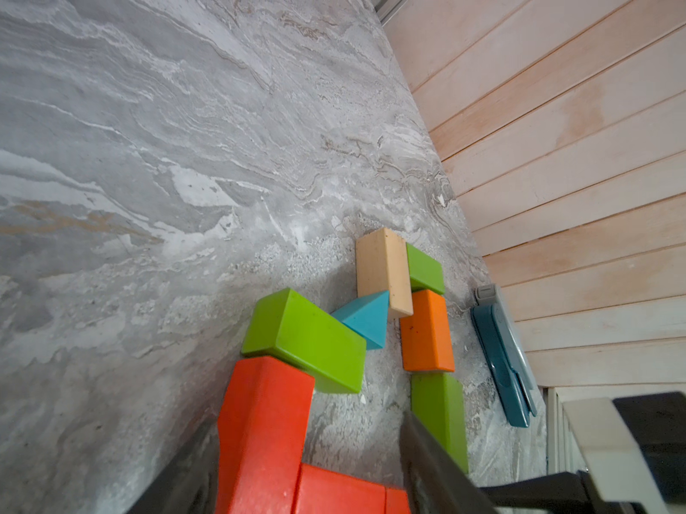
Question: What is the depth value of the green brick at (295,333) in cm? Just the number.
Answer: 13.4

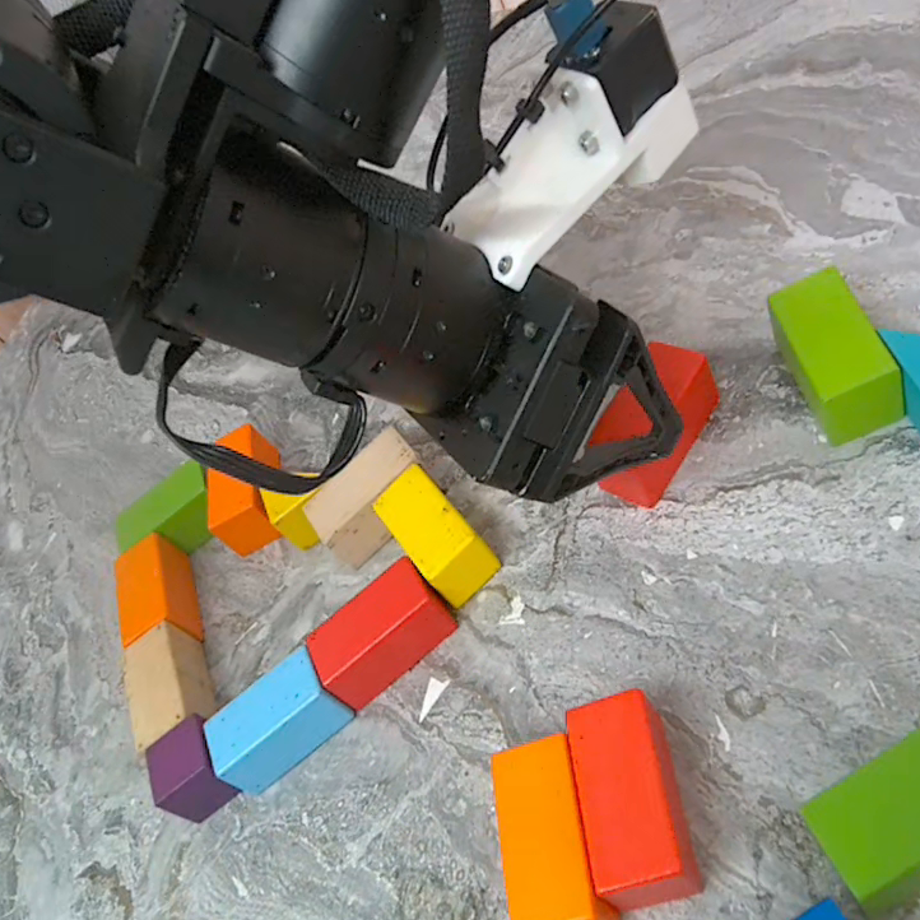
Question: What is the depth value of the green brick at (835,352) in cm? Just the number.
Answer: 33.2

